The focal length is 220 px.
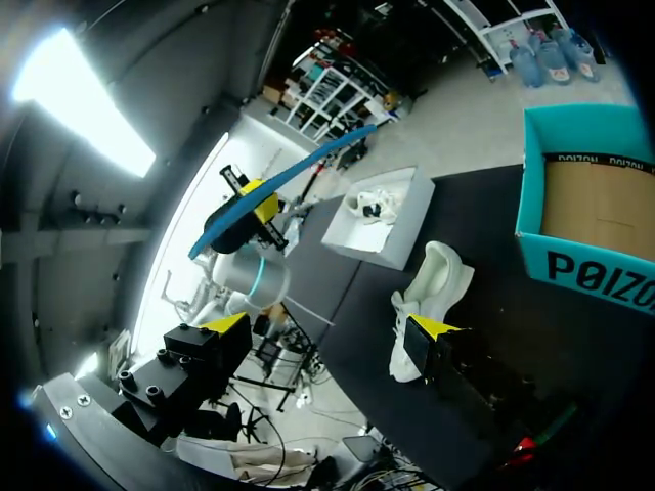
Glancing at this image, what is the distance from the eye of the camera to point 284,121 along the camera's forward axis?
458.3 cm

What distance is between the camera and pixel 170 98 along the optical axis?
2.296 metres

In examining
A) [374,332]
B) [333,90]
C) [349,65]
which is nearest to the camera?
[374,332]

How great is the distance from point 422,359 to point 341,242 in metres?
0.812

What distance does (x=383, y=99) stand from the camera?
113.52 inches

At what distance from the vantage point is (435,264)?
409mm

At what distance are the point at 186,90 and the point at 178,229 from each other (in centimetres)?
295.1

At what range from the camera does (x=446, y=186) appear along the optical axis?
559 mm

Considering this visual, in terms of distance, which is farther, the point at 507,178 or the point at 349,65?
the point at 349,65

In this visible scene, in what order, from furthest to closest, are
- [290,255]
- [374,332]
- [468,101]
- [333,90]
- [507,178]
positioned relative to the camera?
[333,90]
[468,101]
[290,255]
[374,332]
[507,178]

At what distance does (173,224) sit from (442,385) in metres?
5.172

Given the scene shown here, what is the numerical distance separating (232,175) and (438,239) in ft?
1.591

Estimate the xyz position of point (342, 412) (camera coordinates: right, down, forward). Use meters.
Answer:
(0.098, 1.307, 1.270)

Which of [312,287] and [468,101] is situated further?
[468,101]

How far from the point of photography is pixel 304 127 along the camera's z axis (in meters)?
4.450

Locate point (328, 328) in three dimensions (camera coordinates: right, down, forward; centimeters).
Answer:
(-0.5, 30.6, 71.5)

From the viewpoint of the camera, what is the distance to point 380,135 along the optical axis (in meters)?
3.353

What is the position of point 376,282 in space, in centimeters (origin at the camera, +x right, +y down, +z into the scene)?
(14.1, 12.5, 63.7)

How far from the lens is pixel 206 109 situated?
3.725m

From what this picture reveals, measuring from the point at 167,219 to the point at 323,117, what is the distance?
410.8 cm

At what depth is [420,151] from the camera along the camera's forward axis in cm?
218.6

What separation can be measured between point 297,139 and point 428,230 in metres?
4.955

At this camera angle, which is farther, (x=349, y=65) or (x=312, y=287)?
(x=349, y=65)
